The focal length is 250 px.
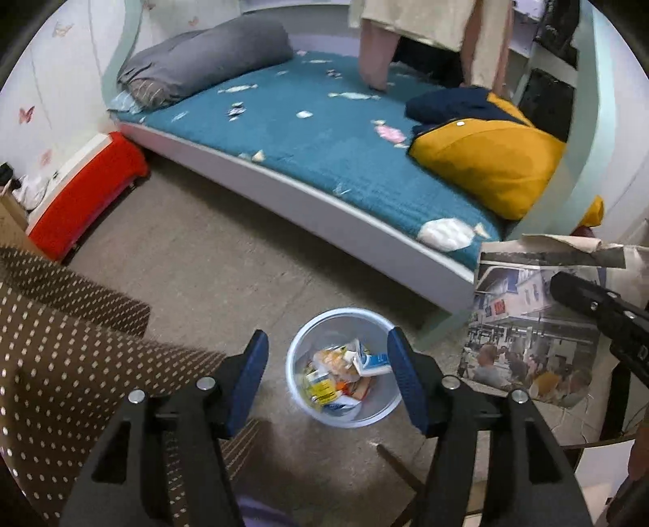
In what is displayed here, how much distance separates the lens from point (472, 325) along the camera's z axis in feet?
0.507

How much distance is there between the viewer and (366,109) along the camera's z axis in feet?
2.168

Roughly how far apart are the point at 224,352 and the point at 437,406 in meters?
0.765

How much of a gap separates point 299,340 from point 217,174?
21.36 inches

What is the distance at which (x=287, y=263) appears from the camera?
2.872 ft

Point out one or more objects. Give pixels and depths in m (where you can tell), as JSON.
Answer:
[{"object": "brown dotted tablecloth", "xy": [61, 345]}, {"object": "yellow cushion", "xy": [487, 162], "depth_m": 0.351}, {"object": "bed", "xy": [308, 134], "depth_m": 0.562}, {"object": "pale blue bin", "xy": [298, 353], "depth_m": 0.507}, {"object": "red bench", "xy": [85, 195]}]

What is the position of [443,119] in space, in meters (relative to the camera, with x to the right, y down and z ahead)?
(0.317, -0.412, 0.535)

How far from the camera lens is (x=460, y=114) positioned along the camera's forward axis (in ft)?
1.590

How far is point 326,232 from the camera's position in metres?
0.566

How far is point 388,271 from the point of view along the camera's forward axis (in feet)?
1.758

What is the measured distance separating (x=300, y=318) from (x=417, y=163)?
1.839 ft

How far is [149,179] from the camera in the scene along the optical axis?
1121mm

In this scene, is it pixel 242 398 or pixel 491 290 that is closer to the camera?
pixel 242 398

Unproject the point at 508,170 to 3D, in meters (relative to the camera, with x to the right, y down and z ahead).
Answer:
(0.316, -0.174, 0.322)

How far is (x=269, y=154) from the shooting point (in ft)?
1.698

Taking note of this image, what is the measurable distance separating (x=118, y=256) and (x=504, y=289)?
131.0 centimetres

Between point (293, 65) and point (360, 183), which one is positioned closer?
point (360, 183)

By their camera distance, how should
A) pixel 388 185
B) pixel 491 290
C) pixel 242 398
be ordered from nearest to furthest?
pixel 242 398
pixel 491 290
pixel 388 185
